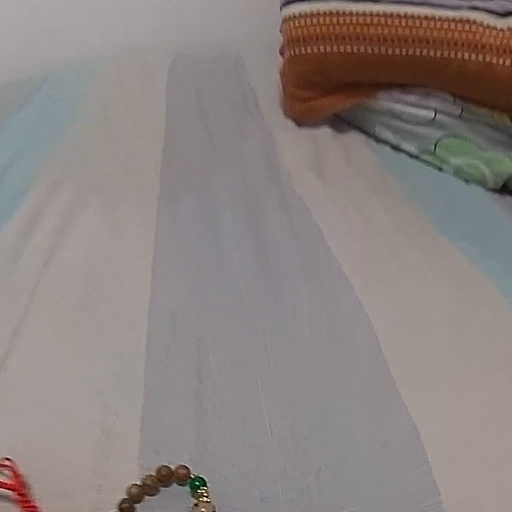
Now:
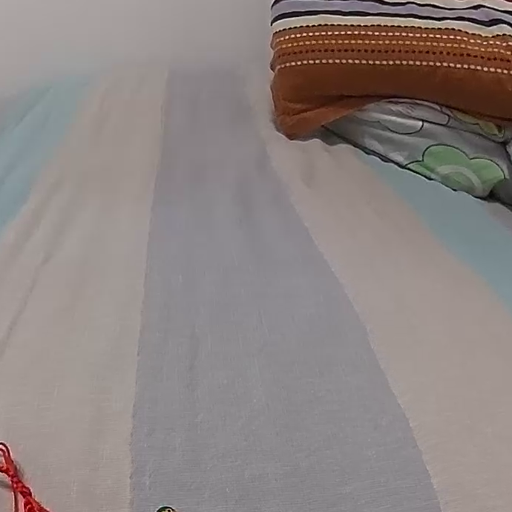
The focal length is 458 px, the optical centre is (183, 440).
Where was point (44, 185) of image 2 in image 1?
[47, 177]
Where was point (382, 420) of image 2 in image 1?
[390, 435]
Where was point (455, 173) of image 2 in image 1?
[467, 165]
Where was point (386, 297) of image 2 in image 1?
[396, 302]
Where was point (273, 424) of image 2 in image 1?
[281, 439]
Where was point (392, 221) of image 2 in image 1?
[403, 217]
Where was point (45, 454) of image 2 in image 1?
[52, 470]
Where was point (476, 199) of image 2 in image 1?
[487, 192]
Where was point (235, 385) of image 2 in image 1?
[243, 397]
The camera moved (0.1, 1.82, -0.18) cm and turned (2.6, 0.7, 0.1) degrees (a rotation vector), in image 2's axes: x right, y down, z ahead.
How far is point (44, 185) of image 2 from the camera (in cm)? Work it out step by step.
Match in image 1: (47, 177)
Lens distortion: too large to triangulate
Depth ≈ 46.4 cm
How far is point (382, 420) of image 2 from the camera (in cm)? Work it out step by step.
Match in image 1: (390, 435)
Lens distortion: too large to triangulate
Depth ≈ 23.1 cm
